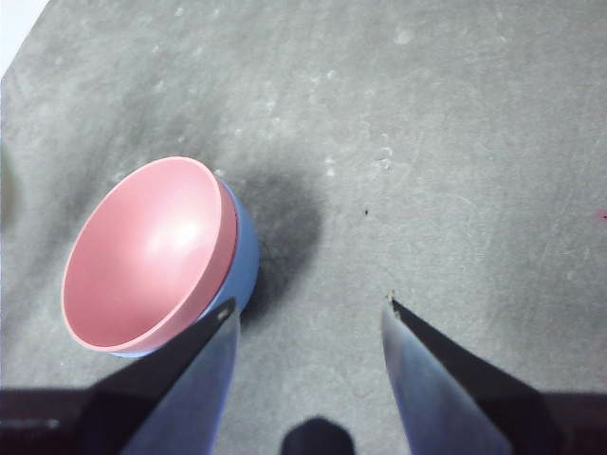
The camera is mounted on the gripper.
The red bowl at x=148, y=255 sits 37.1 centimeters from the camera.
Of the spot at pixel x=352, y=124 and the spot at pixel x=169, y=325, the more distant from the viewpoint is the spot at pixel x=352, y=124.
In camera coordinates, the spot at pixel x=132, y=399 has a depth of 6.7 centimeters.
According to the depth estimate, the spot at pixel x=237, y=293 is 29.8 centimeters from the camera.
